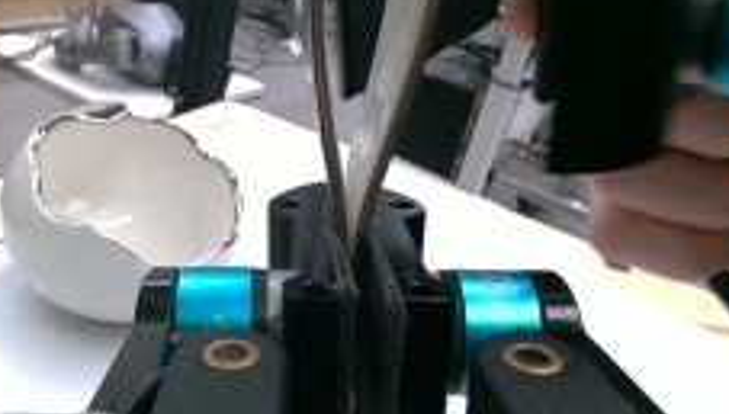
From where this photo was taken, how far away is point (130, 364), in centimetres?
Around 7.5 centimetres.
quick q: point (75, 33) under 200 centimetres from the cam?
Nope
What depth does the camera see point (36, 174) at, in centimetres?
Depth: 33.4 centimetres.
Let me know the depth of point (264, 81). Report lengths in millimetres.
Close to 2885 millimetres.
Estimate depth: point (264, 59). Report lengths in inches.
It's about 123.8 inches away.
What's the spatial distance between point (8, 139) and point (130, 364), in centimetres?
Best guess: 210.6 centimetres.
